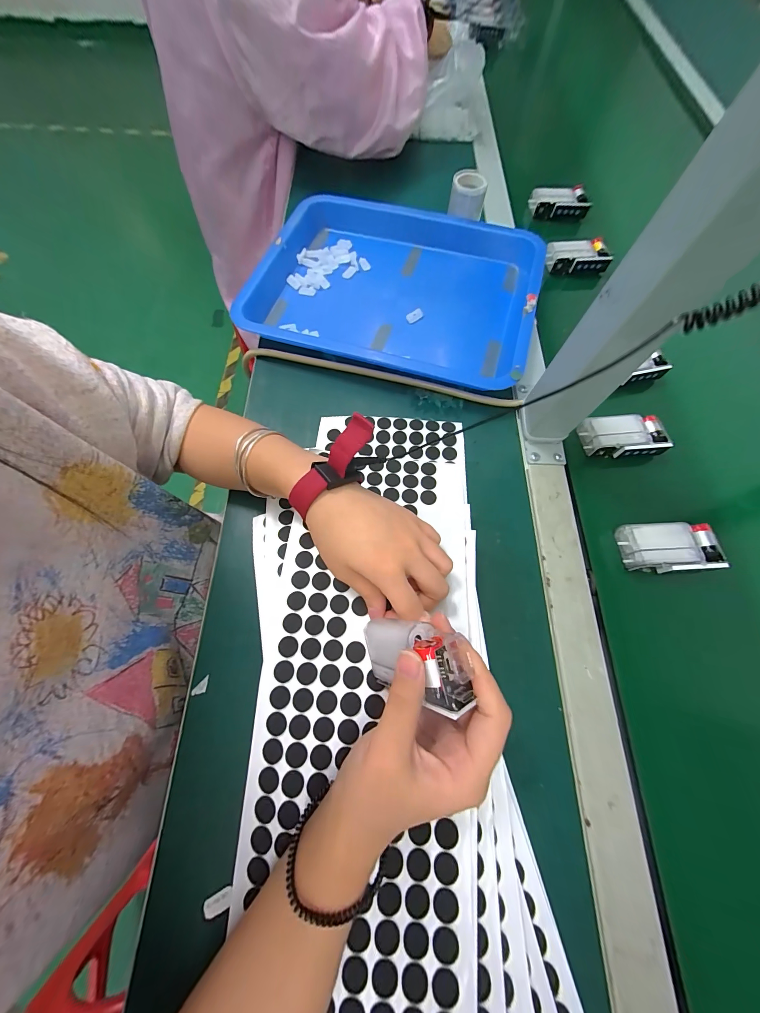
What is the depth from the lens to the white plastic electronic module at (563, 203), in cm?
47.4
